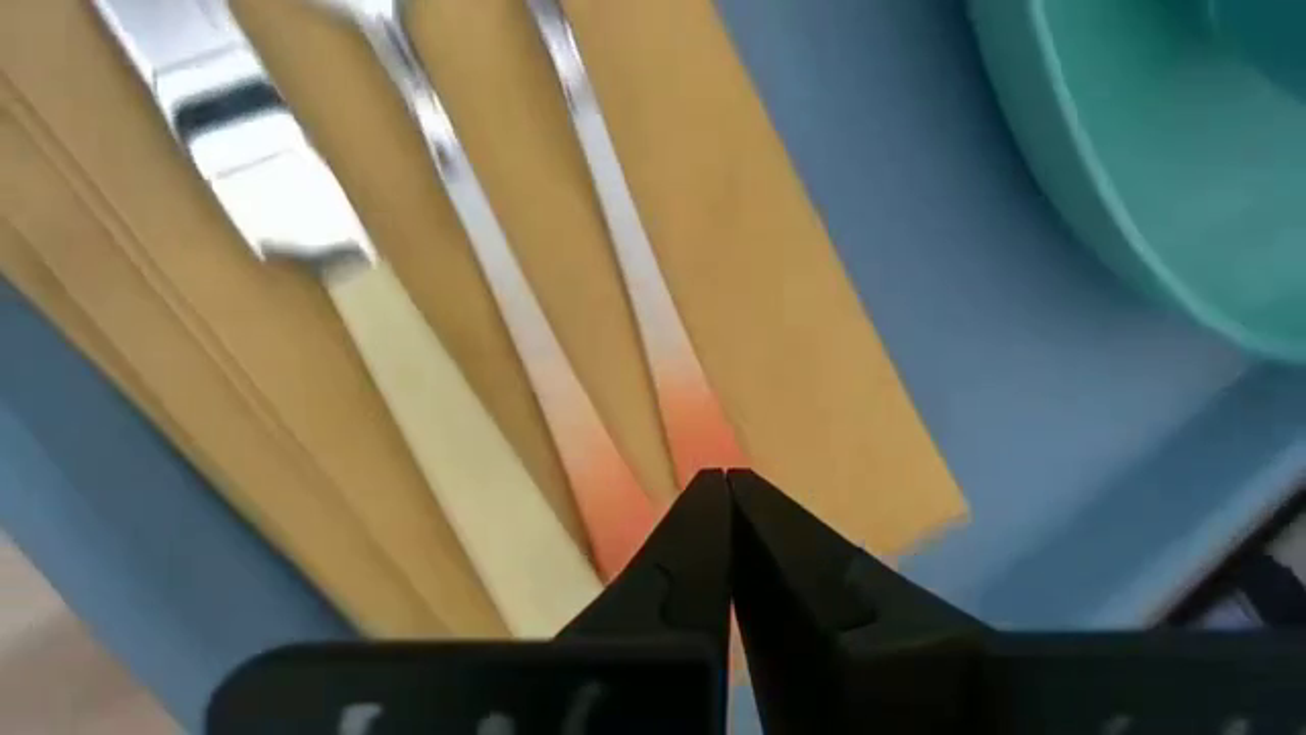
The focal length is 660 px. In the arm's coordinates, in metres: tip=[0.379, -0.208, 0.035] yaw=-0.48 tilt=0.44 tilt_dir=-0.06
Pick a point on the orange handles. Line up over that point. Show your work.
Orange handles: pixel (684, 431)
Where the gripper would land: (651, 445)
Error right in the image ≈ 0.006 m
Error up in the image ≈ 0.003 m
Image right, in the arm's axes = (cos(yaw), sin(yaw)) = (cos(-0.48), sin(-0.48)) = (0.887, -0.462)
Image up, in the arm's axes = (-sin(yaw), cos(yaw)) = (0.462, 0.887)
Move = error right * image right + error up * image up = 0.006 * (0.887, -0.462) + 0.003 * (0.462, 0.887) = (0.007, 0.000) m
Target = tip + move = (0.379, -0.208) + (0.007, 0.000) = (0.386, -0.208) m
Length of the move = sqrt(0.007^2 + 0.000^2) = 0.007 m
Lined up before moving (within 0.02 m)? 0.007 < 0.02, so yes
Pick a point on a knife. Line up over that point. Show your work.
Knife: pixel (268, 164)
Where the gripper would land: (651, 445)
Error right in the image ≈ -0.065 m
Error up in the image ≈ 0.053 m
Image right, in the arm's axes = (cos(yaw), sin(yaw)) = (cos(-0.48), sin(-0.48)) = (0.887, -0.462)
Image up, in the arm's axes = (-sin(yaw), cos(yaw)) = (0.462, 0.887)
Move = error right * image right + error up * image up = -0.065 * (0.887, -0.462) + 0.053 * (0.462, 0.887) = (-0.033, 0.077) m
Target = tip + move = (0.379, -0.208) + (-0.033, 0.077) = (0.346, -0.131) m
Length of the move = sqrt((-0.033)^2 + 0.077^2) = 0.084 m
Lined up before moving (within 0.02 m)? 0.084 >= 0.02, so no
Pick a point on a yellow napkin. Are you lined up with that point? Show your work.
Yellow napkin: pixel (796, 268)
Where the gripper would land: (651, 445)
Error right in the image ≈ 0.034 m
Error up in the image ≈ 0.036 m
Image right, in the arm's axes = (cos(yaw), sin(yaw)) = (cos(-0.48), sin(-0.48)) = (0.887, -0.462)
Image up, in the arm's axes = (-sin(yaw), cos(yaw)) = (0.462, 0.887)
Move = error right * image right + error up * image up = 0.034 * (0.887, -0.462) + 0.036 * (0.462, 0.887) = (0.047, 0.016) m
Target = tip + move = (0.379, -0.208) + (0.047, 0.016) = (0.426, -0.192) m
Length of the move = sqrt(0.047^2 + 0.016^2) = 0.050 m
Lined up (within 0.02 m)? 0.050 >= 0.02, so no
